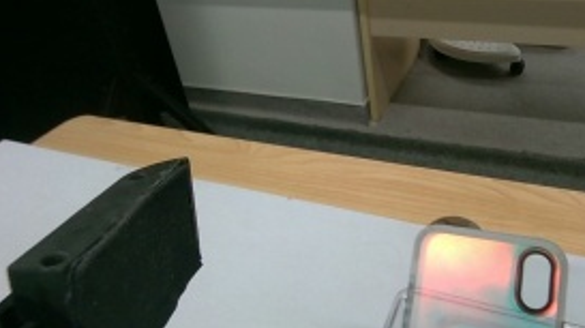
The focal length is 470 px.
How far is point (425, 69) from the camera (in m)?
1.97
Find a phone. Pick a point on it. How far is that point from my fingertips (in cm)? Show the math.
Where the fingertips would meet: pixel (400, 174), depth ≈ 11.2 cm
Phone: pixel (483, 322), depth ≈ 22.2 cm
Ahead = object depth - fingertip depth = 22.2 - 11.2 = 11.0 cm
Right of the fingertips ≈ 4.8 cm
Down from the fingertips ≈ 7.7 cm
Distance = √(ahead² + right² + down²) = √(11.0² + 4.8² + 7.7²) = 14.3 cm
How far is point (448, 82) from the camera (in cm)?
185.8
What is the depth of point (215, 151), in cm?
53.6
